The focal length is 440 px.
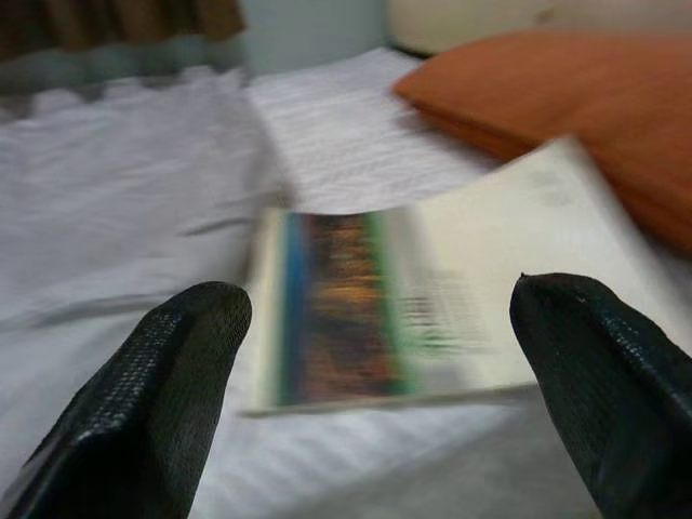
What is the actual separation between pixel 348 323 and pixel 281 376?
0.060 m

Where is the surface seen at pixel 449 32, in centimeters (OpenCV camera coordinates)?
(19.2, -42.7, 81.1)

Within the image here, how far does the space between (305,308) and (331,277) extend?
3.8 cm

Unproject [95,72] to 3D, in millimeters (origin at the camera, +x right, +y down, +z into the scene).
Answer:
(-525, -391, 902)

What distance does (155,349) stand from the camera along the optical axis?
0.066 metres

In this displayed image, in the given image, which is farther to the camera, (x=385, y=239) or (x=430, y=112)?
(x=430, y=112)

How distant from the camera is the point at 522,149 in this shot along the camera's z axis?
1.320ft

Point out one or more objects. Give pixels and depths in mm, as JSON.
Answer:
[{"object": "book", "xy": [434, 313], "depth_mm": 307}]

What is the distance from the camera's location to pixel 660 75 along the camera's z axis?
12.68 inches

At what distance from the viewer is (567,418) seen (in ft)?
0.257

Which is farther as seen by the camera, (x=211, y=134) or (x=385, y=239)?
(x=211, y=134)

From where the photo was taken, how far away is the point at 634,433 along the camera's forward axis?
0.062 m

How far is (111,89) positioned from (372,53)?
0.568 m

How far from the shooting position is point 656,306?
0.930 feet

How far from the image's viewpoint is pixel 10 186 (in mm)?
552

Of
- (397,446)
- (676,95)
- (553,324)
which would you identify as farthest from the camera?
(676,95)

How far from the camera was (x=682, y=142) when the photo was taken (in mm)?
277

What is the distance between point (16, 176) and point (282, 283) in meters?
0.479
